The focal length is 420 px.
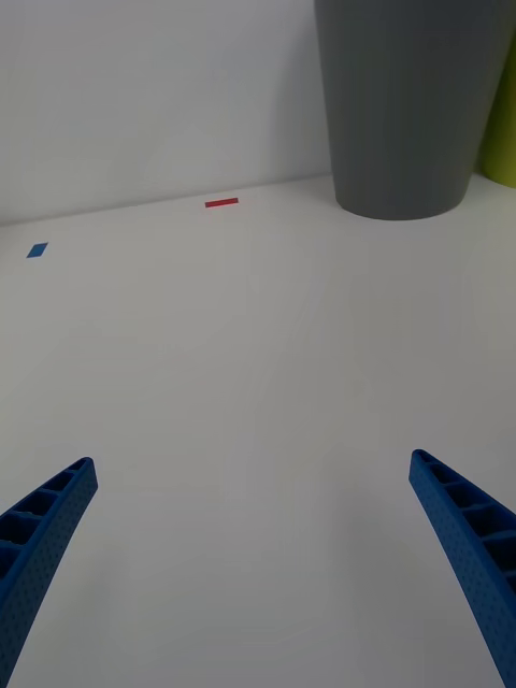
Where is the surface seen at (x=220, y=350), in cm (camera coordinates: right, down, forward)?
(-2.9, 0.4, 34.5)

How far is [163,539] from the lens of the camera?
23.1cm

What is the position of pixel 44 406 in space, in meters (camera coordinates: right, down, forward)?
(-0.161, 0.046, 0.320)

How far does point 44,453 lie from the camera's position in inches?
11.24

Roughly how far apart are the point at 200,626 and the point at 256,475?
0.083 meters

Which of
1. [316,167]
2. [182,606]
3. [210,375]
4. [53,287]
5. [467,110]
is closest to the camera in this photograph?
[182,606]

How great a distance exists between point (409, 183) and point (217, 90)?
0.882 feet

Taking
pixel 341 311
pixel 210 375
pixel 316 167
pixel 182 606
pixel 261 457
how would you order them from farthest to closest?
1. pixel 316 167
2. pixel 341 311
3. pixel 210 375
4. pixel 261 457
5. pixel 182 606

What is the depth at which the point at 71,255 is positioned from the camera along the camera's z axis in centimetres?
51.3

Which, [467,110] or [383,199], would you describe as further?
[383,199]

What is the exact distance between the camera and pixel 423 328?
33.7 cm

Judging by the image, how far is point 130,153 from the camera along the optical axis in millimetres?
566

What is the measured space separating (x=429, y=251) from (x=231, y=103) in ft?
1.048

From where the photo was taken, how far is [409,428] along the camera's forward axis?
267 mm

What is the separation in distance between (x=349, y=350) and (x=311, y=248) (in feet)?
0.555

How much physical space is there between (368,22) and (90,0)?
1.023 feet

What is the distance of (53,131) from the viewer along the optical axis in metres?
0.540

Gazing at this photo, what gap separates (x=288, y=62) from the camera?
515mm

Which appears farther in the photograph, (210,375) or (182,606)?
(210,375)

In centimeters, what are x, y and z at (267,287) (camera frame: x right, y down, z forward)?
(1.0, -5.7, 40.9)

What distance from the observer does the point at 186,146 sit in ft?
1.861

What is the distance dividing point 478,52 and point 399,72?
0.222ft

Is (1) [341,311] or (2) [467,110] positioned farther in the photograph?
(2) [467,110]
